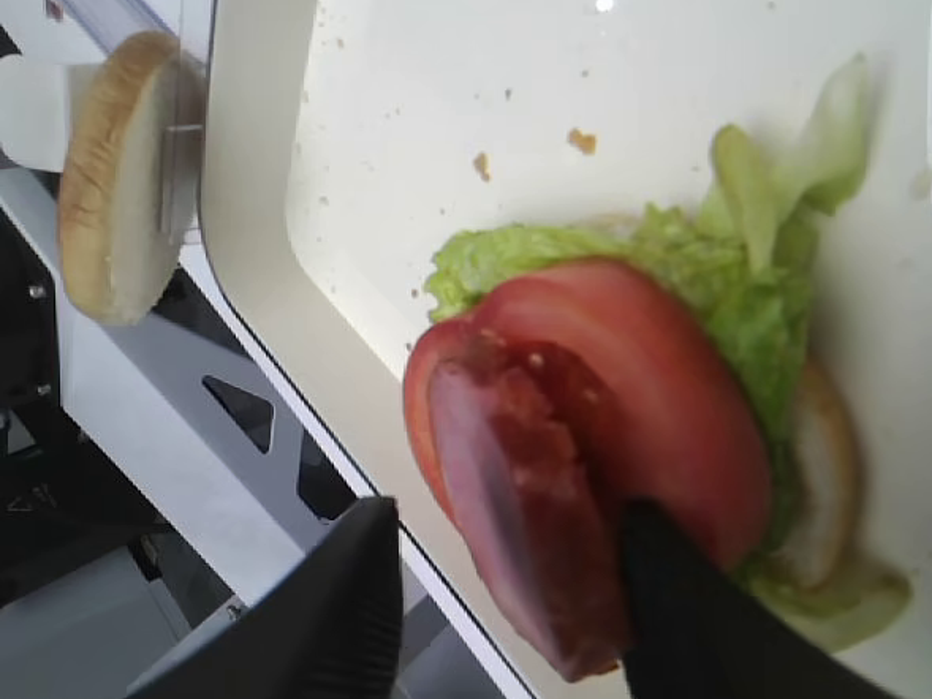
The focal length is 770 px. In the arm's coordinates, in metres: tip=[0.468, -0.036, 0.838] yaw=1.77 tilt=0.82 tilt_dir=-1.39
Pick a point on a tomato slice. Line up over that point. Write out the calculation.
Tomato slice: at (665, 385)
Going straight down, the gripper lands at: (722, 436)
Error right in the picture ≈ 0.011 m, after correcting for the viewing angle (in raw pixels, the point is left of the landing spot)
Error up in the picture ≈ 0.026 m
Picture right, in the arm's axes = (cos(yaw), sin(yaw)) = (cos(1.77), sin(1.77)) = (-0.198, 0.980)
Picture up, in the arm's axes = (-sin(yaw), cos(yaw)) = (-0.980, -0.198)
Move = error right × picture right + error up × picture up = 0.011 × (-0.198, 0.980) + 0.026 × (-0.980, -0.198) = (-0.028, 0.006) m
Target = tip + move = (0.468, -0.036) + (-0.028, 0.006) = (0.440, -0.030) m
Distance to move = √((-0.028)² + 0.006²) = 0.029 m
Lined up already (within 0.02 m)? 0.029 ≥ 0.02, so no
